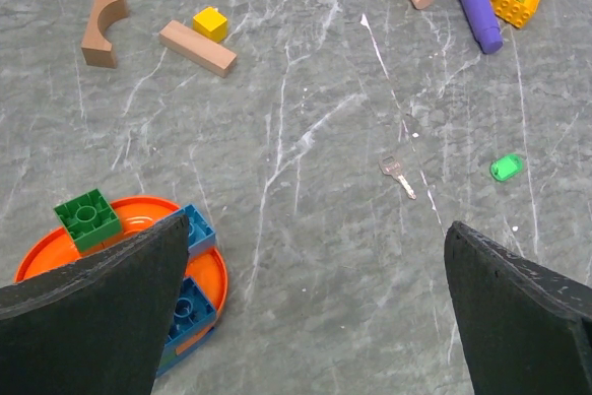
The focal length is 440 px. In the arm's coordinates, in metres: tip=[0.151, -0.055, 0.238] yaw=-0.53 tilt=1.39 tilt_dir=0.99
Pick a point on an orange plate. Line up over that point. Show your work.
Orange plate: at (42, 254)
Where the gripper would land: (244, 331)
Gap right in the image: about -0.149 m
Gap up in the image: about 0.040 m
Image right, in the arm's axes = (cos(yaw), sin(yaw)) = (cos(-0.53), sin(-0.53)) = (0.863, -0.506)
Image up, in the arm's axes = (-sin(yaw), cos(yaw)) = (0.506, 0.863)
Move = gap right * image right + gap up * image up = -0.149 * (0.863, -0.506) + 0.040 * (0.506, 0.863) = (-0.108, 0.110) m
New position = tip + move = (0.151, -0.055) + (-0.108, 0.110) = (0.043, 0.055) m
Distance to move = sqrt((-0.108)^2 + 0.110^2) = 0.154 m
Lined up to begin with (within 0.02 m)? 0.154 >= 0.02, so no
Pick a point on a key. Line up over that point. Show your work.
Key: at (398, 176)
Where the gripper would land: (244, 331)
Gap right in the image: about 0.139 m
Gap up in the image: about 0.157 m
Image right, in the arm's axes = (cos(yaw), sin(yaw)) = (cos(-0.53), sin(-0.53)) = (0.863, -0.506)
Image up, in the arm's axes = (-sin(yaw), cos(yaw)) = (0.506, 0.863)
Move = gap right * image right + gap up * image up = 0.139 * (0.863, -0.506) + 0.157 * (0.506, 0.863) = (0.199, 0.065) m
New position = tip + move = (0.151, -0.055) + (0.199, 0.065) = (0.350, 0.010) m
Distance to move = sqrt(0.199^2 + 0.065^2) = 0.209 m
Lined up to begin with (within 0.02 m)? 0.209 >= 0.02, so no
